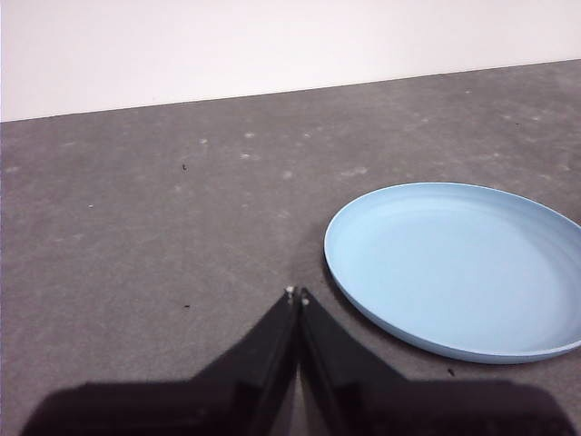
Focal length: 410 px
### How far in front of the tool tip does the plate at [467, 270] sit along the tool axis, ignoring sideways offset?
176 mm

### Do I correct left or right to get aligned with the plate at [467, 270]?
right

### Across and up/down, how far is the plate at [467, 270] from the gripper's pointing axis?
right: 128 mm; down: 76 mm

